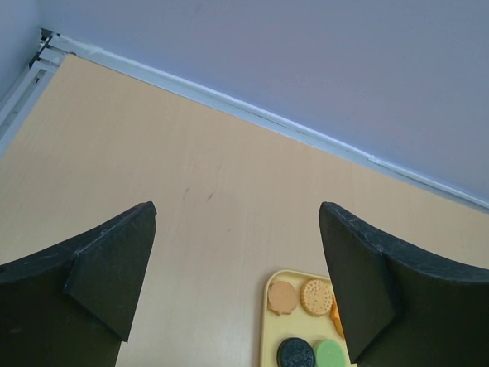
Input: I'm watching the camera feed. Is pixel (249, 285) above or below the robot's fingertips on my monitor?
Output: Pixel (249, 285) appears below the robot's fingertips in the camera image.
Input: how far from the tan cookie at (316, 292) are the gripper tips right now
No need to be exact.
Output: I'd put it at 340 millimetres.
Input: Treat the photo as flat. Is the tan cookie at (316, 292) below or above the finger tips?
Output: The tan cookie at (316, 292) appears below the finger tips in the photo.
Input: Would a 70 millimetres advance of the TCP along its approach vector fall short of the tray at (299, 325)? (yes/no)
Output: no
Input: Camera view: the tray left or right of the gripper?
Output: Going by the photo, right.
